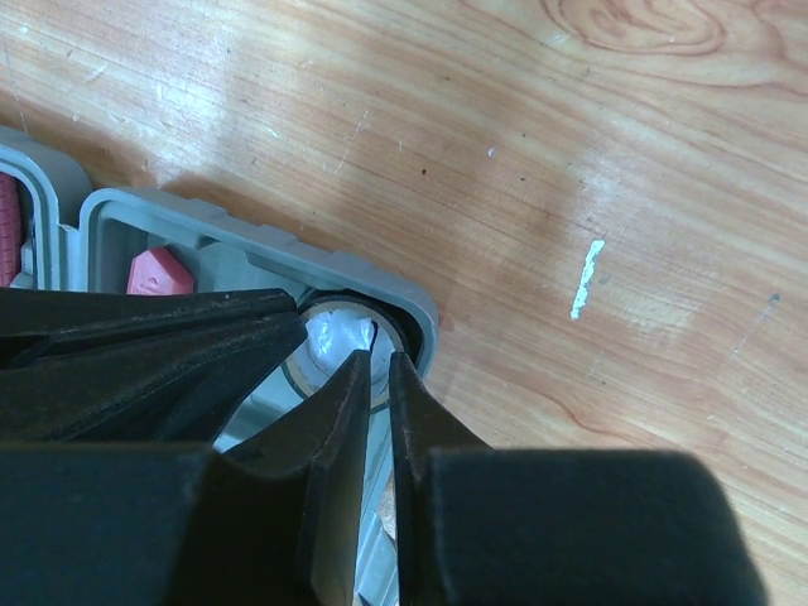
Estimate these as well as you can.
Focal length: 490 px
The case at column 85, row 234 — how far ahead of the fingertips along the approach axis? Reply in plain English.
Approximately 0.038 m.
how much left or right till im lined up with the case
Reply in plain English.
0.097 m left, roughly.
